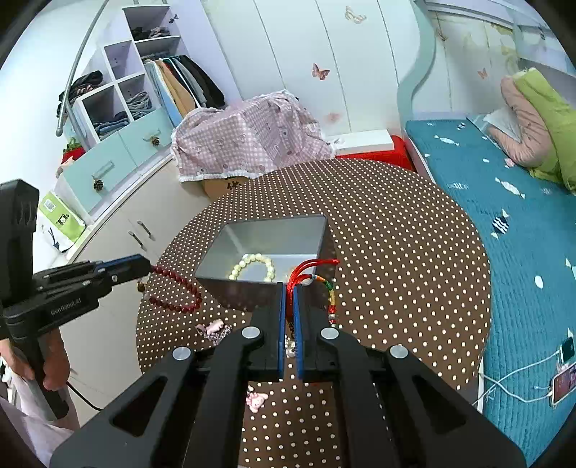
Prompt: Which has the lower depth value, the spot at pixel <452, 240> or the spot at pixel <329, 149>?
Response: The spot at pixel <452, 240>.

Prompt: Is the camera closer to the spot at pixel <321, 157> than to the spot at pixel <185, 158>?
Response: No.

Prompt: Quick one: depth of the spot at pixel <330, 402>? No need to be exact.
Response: Around 0.15 m.

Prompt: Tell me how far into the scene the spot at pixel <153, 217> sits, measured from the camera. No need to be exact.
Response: Around 0.95 m.

